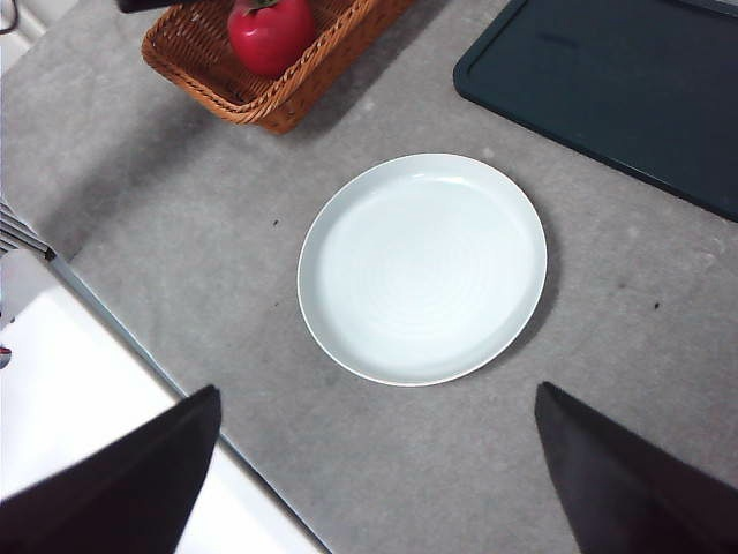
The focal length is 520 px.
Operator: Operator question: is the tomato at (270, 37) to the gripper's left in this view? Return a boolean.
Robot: true
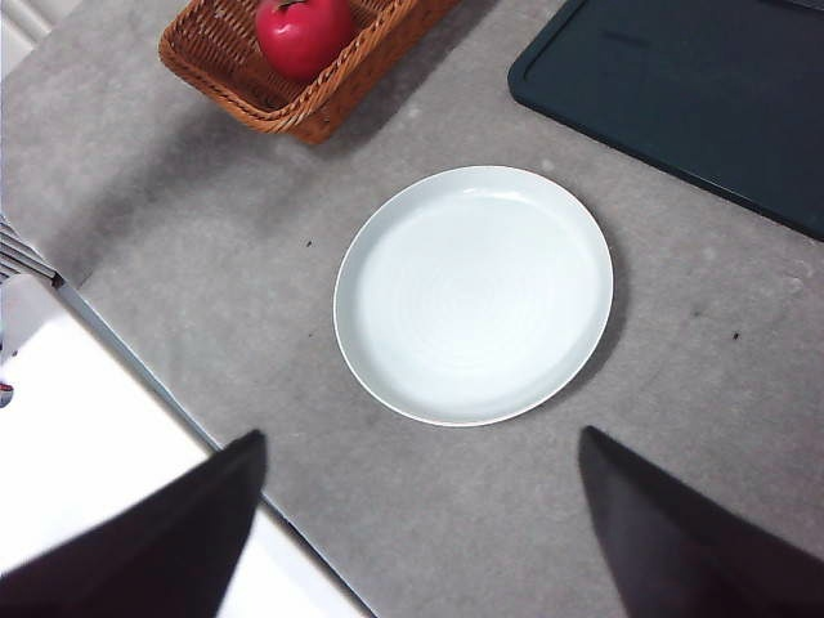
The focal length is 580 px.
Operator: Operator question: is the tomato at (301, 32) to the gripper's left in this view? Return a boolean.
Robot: true
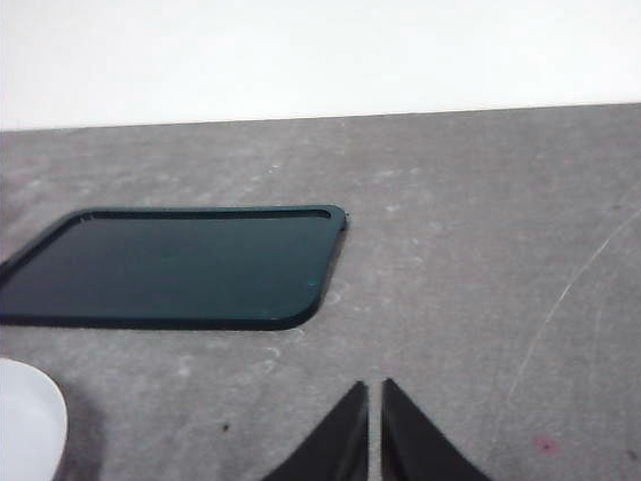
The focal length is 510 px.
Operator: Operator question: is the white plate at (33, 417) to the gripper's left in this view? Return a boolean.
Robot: true
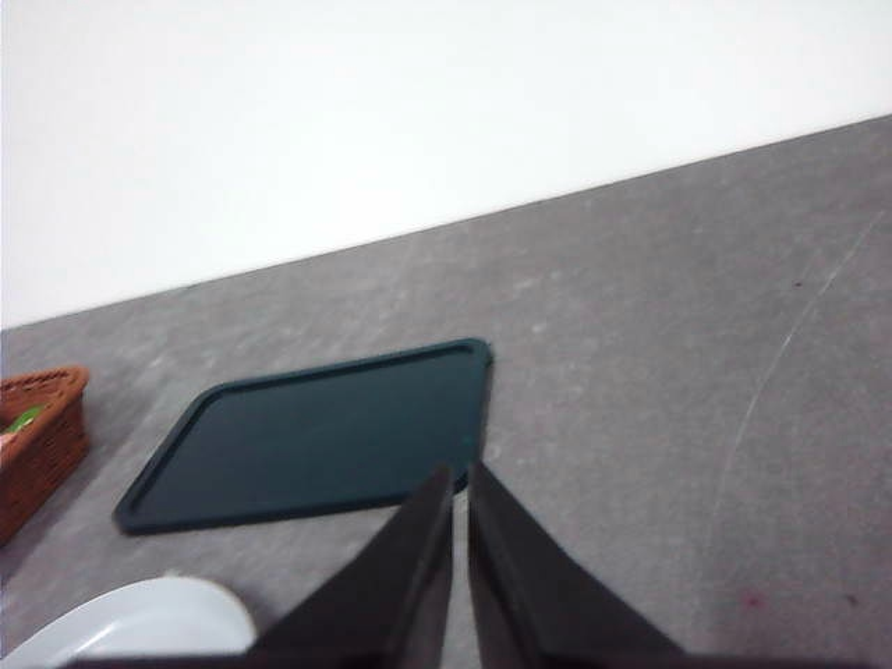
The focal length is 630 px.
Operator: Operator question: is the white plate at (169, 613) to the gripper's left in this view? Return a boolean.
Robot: true
